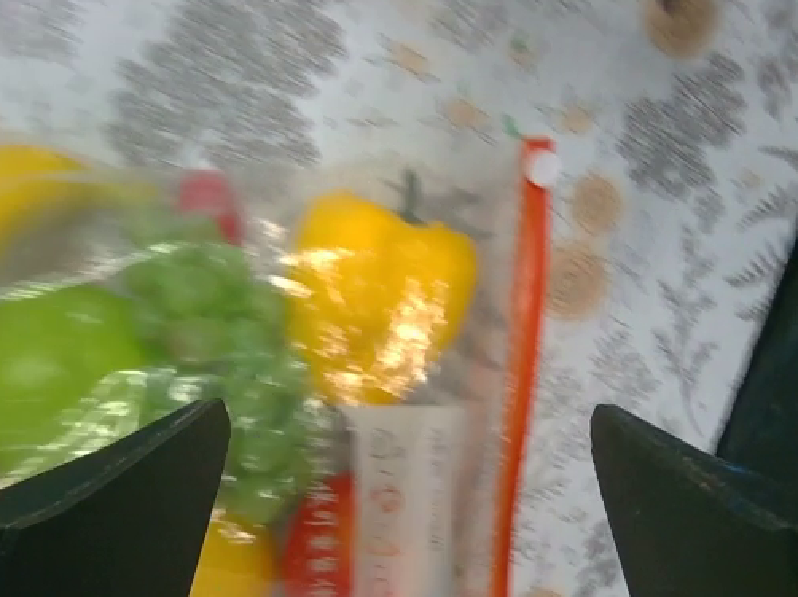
Q1. Shifting the green fruit at pixel (54, 379) which way, right or left in the camera view, would widen the horizontal gap between it and the orange zip strip?
A1. left

Q2. To keep a tool well away from the orange zip strip, on which side of the green fruit at pixel (54, 379) should it wait, right or left in the image?
A2. left

Q3. If the two objects were actually the same size, which would look smaller in the image, the green fruit at pixel (54, 379) or the orange zip strip?
A3. the orange zip strip

Q4. If the camera faces along -z, as in OpenGL, which would have the larger z coordinate, the green fruit at pixel (54, 379) or the orange zip strip?
A4. the green fruit

